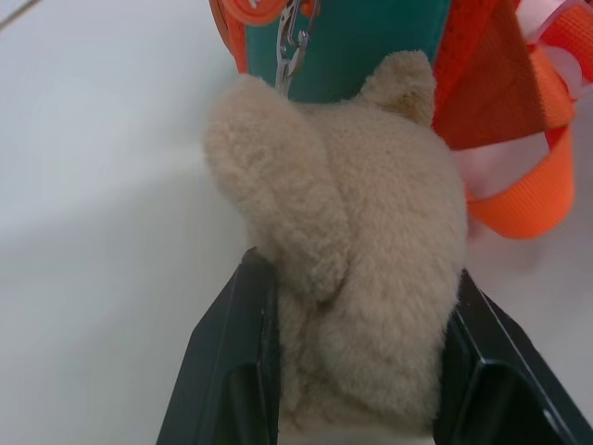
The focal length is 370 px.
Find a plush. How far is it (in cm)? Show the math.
Position in the image: (346, 189)
Opposite edges: (277, 270), (466, 219)
Size in the image = sqrt((466 - 277)^2 + (270 - 219)^2) = 196 px
Real size: about 3.9 cm
Depth = focal length * real size / size in the image = 370 * 3.9 / 196 = 7.4 cm
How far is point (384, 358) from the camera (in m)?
0.06
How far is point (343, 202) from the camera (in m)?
0.07
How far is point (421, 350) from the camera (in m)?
0.06
